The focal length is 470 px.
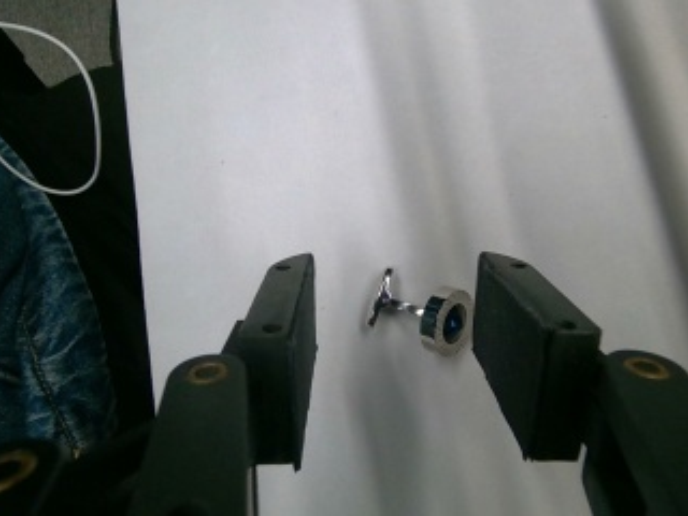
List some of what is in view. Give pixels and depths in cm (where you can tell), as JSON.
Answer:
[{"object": "small silver cufflink", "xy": [426, 314], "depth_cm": 11.9}, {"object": "white cable", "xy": [97, 138]}]

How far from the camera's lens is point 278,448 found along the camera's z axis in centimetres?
7.2

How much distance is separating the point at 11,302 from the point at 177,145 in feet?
0.392

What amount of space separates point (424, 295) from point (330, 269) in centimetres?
2.8

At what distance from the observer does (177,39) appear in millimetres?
154

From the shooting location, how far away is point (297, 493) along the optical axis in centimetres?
12.7

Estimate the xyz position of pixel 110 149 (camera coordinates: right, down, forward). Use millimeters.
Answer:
(-125, -58, 253)

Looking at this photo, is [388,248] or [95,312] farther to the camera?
[95,312]

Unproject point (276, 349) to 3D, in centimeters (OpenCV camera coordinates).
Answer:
(-1.0, 1.4, 6.9)

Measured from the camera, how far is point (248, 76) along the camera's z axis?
14.9cm

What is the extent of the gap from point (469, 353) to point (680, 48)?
0.114 m

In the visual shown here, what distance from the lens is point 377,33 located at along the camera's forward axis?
14.8 centimetres

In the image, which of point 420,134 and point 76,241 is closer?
point 420,134

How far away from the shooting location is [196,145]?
0.482 ft

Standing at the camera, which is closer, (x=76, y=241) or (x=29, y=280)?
(x=29, y=280)

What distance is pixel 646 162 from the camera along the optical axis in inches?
5.26

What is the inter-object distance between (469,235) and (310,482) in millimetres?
82

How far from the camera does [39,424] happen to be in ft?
0.604
